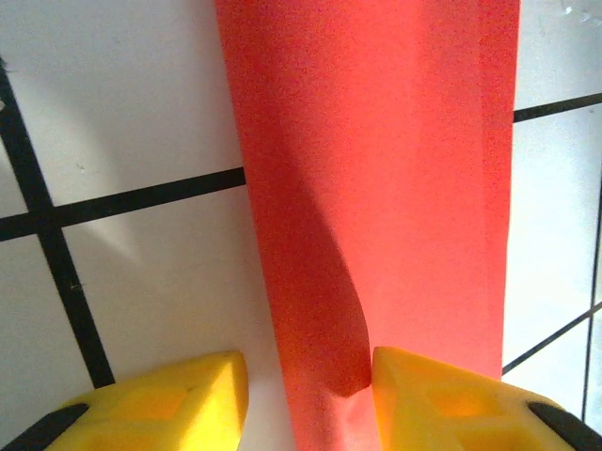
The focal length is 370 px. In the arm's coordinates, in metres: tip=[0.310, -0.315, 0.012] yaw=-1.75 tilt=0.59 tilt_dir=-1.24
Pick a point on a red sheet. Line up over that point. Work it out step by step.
Red sheet: pixel (372, 105)
Going straight down, the gripper lands at: (302, 361)
Error right in the picture ≈ 0.020 m
Error up in the picture ≈ 0.064 m
Picture right, in the arm's axes = (cos(yaw), sin(yaw)) = (cos(-1.75), sin(-1.75)) = (-0.178, -0.984)
Picture up, in the arm's axes = (-sin(yaw), cos(yaw)) = (0.984, -0.178)
Move = error right · picture right + error up · picture up = 0.020 · (-0.178, -0.984) + 0.064 · (0.984, -0.178) = (0.059, -0.031) m
Goal = tip + move = (0.310, -0.315) + (0.059, -0.031) = (0.369, -0.346) m
Distance to move = √(0.059² + (-0.031)²) = 0.067 m
Lined up to begin with (within 0.02 m)? 0.067 ≥ 0.02, so no
